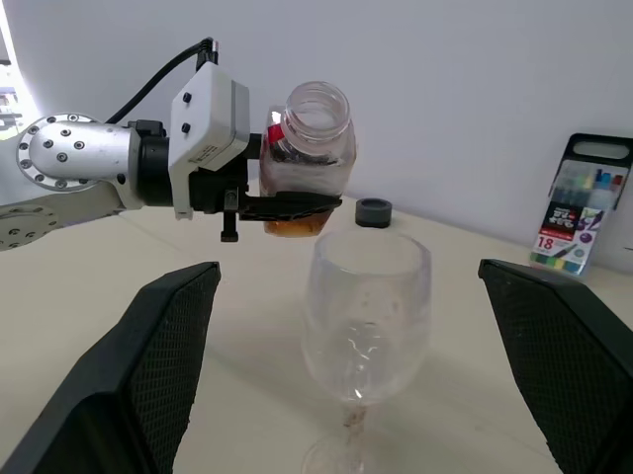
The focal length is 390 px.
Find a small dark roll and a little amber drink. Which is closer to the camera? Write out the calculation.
Small dark roll: pixel (374, 211), depth ≈ 65.0 cm
Little amber drink: pixel (294, 225), depth ≈ 28.0 cm
Depths: 28.0 < 65.0
Closer: little amber drink
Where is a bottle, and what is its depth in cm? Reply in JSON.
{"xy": [302, 147], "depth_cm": 22.6}
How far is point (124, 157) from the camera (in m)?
0.241
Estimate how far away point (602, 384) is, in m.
0.061
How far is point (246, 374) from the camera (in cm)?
34.6
